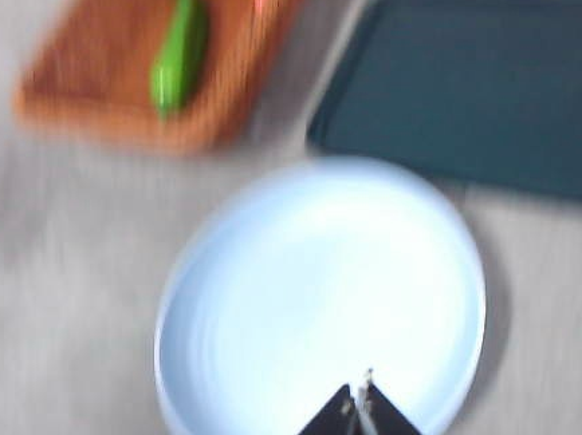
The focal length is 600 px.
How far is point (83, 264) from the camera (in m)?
0.446
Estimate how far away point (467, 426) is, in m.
0.315
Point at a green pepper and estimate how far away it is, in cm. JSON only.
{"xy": [176, 67], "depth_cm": 44.1}
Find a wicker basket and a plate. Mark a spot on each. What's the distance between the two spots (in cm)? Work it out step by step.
Wicker basket: pixel (83, 87), depth ≈ 48.7 cm
Plate: pixel (339, 272), depth ≈ 37.4 cm
Gap in the image plane ≈ 25.7 cm
Depth gap = 48.7 − 37.4 = 11.3 cm
Distance = √(gap in the image plane² + depth gap²) = √(25.7² + 11.3²) = 28.1 cm
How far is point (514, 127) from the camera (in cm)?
37.1
